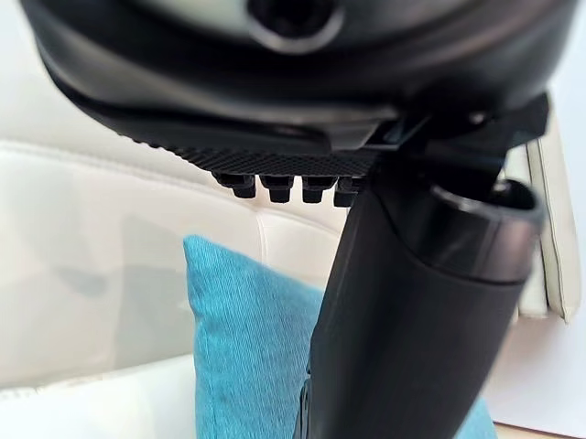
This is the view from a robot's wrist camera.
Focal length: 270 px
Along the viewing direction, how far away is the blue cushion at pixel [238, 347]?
Roughly 7.2 inches.
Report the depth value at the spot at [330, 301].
Approximately 3.1 inches.
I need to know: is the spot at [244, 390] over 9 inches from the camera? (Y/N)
N
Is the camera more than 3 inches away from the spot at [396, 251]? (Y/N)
N
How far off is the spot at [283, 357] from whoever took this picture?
I'd estimate 7.4 inches.
